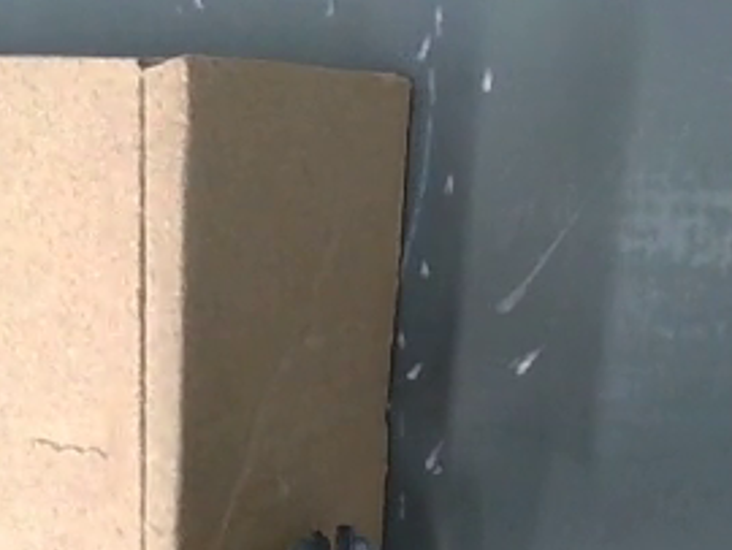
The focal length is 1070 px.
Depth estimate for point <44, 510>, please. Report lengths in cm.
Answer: 13.9
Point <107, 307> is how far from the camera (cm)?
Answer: 12.8
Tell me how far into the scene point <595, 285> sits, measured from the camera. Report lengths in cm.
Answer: 14.7
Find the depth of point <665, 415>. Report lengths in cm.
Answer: 14.2
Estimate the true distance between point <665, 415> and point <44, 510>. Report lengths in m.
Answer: 0.084
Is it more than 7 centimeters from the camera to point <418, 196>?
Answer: yes
